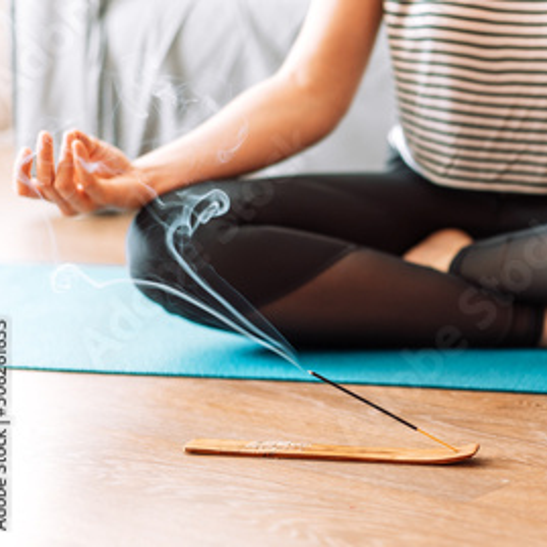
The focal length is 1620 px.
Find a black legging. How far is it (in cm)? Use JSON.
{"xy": [507, 263], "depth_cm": 168.9}
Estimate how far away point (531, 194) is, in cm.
176.8
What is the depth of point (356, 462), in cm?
132.0
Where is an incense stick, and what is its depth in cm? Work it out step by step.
Location: (381, 409)
Opposite edges: (308, 371), (458, 450)
Size in the image = sqrt((458 - 308)^2 + (450 - 371)^2) = 170 px
True size ≈ 13.9 cm
Distance = focal length * true size / size in the image = 1620 * 13.9 / 170 = 132.5 cm
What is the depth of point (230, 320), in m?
1.671
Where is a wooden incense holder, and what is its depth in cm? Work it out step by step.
Location: (330, 452)
Opposite edges: (184, 448), (472, 456)
Size in the image = sqrt((472 - 184)^2 + (456 - 448)^2) = 288 px
True size ≈ 23.6 cm
Distance = focal length * true size / size in the image = 1620 * 23.6 / 288 = 132.8 cm
